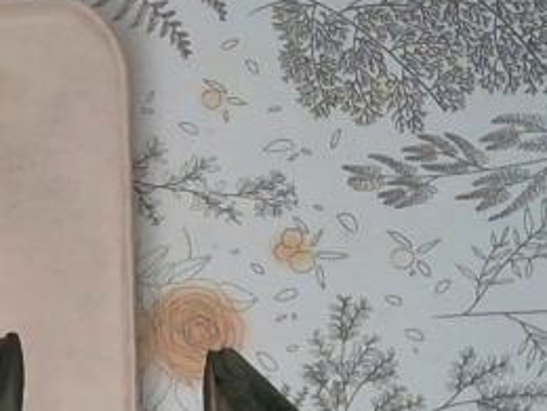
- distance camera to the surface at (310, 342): 32.8 cm.
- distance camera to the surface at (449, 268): 32.1 cm.
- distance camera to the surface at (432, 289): 32.2 cm.
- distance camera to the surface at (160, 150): 32.9 cm.
